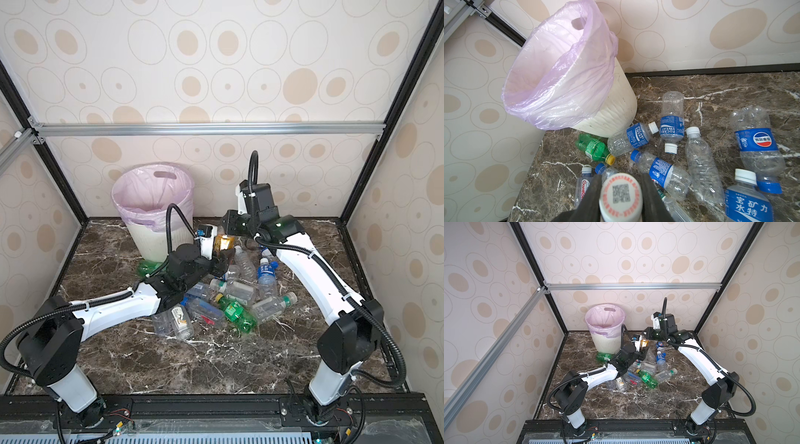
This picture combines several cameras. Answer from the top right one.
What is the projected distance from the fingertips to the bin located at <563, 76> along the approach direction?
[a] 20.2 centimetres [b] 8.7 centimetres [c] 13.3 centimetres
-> c
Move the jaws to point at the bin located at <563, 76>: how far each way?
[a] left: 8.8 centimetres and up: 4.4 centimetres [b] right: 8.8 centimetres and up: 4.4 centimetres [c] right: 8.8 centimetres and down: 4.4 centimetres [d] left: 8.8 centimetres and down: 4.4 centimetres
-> a
